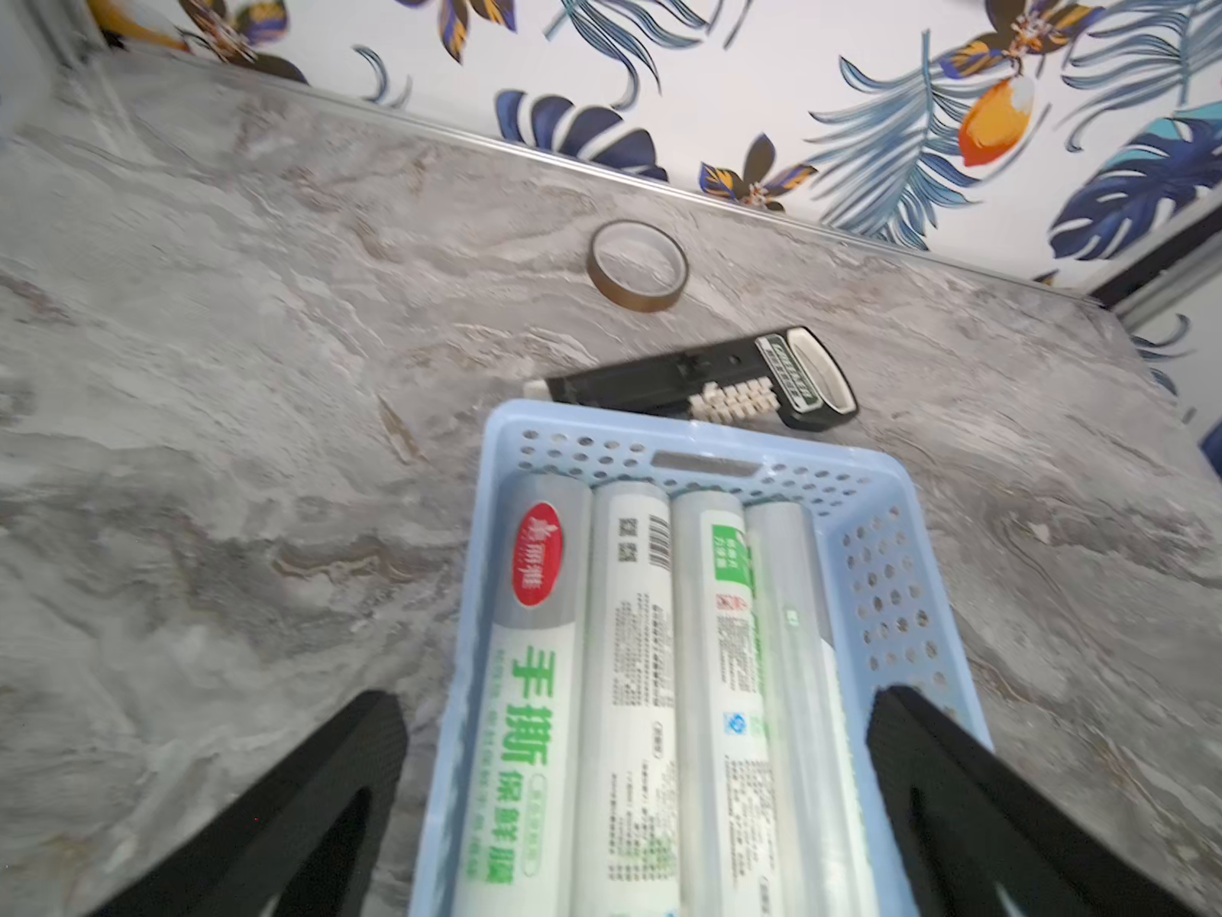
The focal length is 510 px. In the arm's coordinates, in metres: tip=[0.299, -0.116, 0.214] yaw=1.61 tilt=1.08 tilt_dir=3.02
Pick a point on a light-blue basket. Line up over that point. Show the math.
Light-blue basket: pixel (896, 635)
Where the gripper would land: (531, 770)
Error right in the image ≈ 0.202 m
Error up in the image ≈ 0.064 m
Image right, in the arm's axes = (cos(yaw), sin(yaw)) = (cos(1.61), sin(1.61)) = (-0.039, 0.999)
Image up, in the arm's axes = (-sin(yaw), cos(yaw)) = (-0.999, -0.039)
Move = error right × image right + error up × image up = 0.202 × (-0.039, 0.999) + 0.064 × (-0.999, -0.039) = (-0.072, 0.199) m
Goal = tip + move = (0.299, -0.116) + (-0.072, 0.199) = (0.227, 0.083) m
Distance to move = √((-0.072)² + 0.199²) = 0.212 m
Lined up already (within 0.02 m)? 0.212 ≥ 0.02, so no
